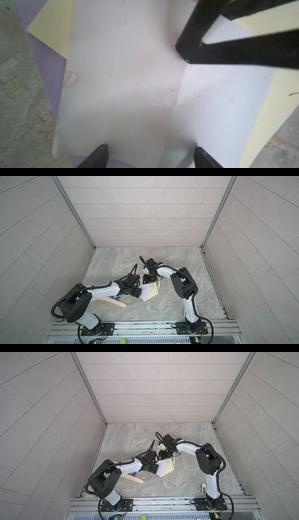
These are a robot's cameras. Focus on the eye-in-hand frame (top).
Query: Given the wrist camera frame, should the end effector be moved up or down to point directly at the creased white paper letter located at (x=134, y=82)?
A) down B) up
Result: B
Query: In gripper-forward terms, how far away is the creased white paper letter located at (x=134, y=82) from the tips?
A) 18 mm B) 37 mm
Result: A
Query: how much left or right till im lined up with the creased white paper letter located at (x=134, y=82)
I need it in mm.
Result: 11 mm left.
